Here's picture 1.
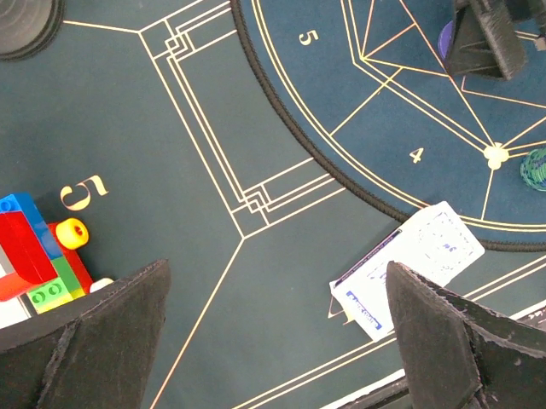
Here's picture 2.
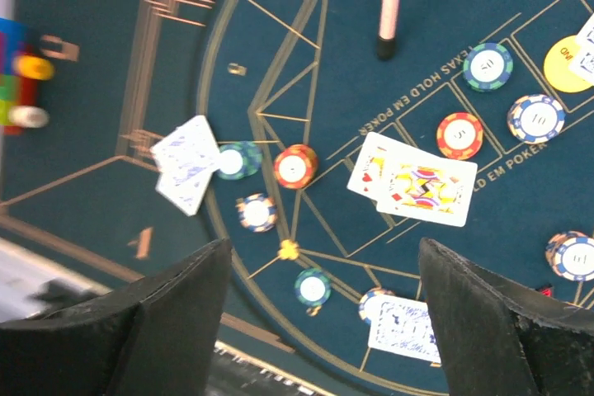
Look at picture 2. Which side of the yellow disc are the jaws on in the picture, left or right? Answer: left
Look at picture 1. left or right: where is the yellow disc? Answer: left
